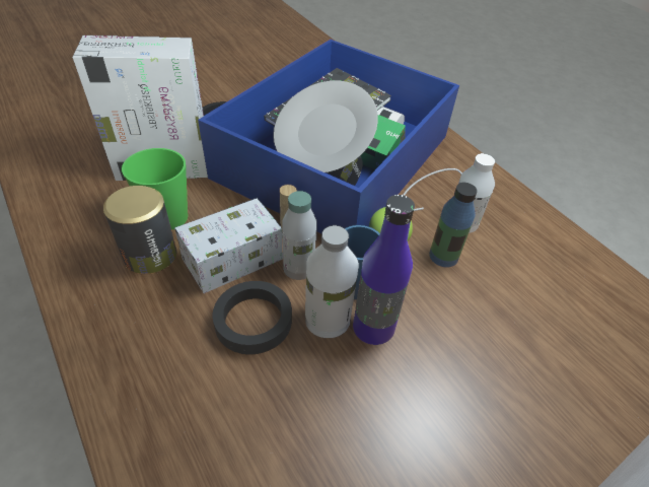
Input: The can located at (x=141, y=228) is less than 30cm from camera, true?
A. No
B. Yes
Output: A. No
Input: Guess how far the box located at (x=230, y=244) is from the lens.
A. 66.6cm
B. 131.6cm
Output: A. 66.6cm
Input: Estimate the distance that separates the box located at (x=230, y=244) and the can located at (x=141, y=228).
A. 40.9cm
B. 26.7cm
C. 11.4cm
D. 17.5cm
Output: C. 11.4cm
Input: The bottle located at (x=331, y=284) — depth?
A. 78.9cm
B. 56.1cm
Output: B. 56.1cm
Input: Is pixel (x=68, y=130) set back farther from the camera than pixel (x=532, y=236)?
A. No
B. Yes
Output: B. Yes
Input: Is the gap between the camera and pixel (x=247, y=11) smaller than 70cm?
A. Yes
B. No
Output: B. No
